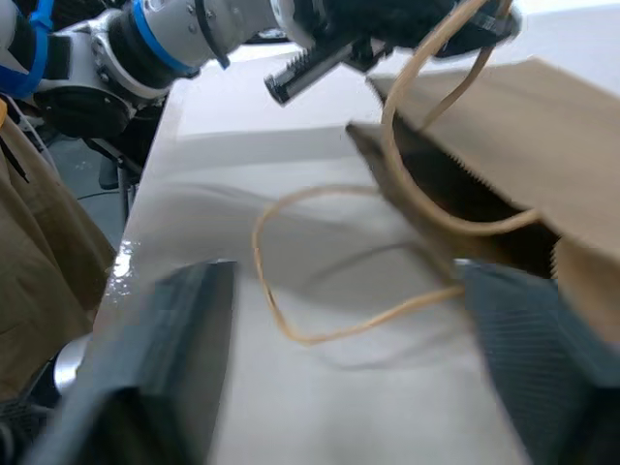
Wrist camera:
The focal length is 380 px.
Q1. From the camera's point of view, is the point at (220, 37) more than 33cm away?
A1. nope

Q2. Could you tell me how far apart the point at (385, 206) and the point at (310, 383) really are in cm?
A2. 14.8

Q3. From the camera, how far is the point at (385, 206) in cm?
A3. 28.9

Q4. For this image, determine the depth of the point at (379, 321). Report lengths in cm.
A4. 21.2

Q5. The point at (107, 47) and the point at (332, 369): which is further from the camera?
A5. point at (107, 47)

